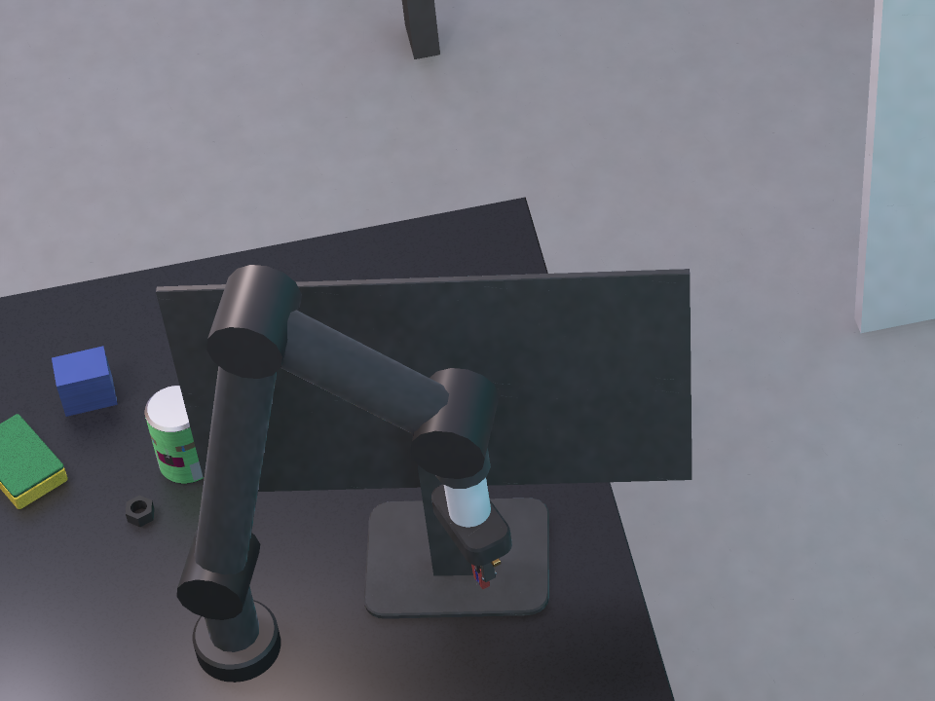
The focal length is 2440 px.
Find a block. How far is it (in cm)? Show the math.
Location: (84, 381)
Edge pixels: (77, 352), (91, 410)
Size in pixels = sqrt((91 - 77)**2 + (410 - 352)**2) = 60 px
Actual size ~ 7.7 cm
Distance = focal length * actual size / size in pixels = 2440 * 7.7 / 60 = 313.1 cm
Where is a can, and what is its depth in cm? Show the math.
Location: (172, 436)
Edge pixels: (160, 391), (183, 483)
Size in pixels = sqrt((183 - 160)**2 + (483 - 391)**2) = 95 px
Actual size ~ 12.3 cm
Distance = focal length * actual size / size in pixels = 2440 * 12.3 / 95 = 315.9 cm
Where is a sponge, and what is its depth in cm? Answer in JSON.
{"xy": [26, 463], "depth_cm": 304.3}
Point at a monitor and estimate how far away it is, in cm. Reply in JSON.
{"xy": [554, 419], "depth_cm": 272.2}
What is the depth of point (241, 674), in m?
2.825
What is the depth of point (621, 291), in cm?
256.1
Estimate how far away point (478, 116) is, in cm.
440.4
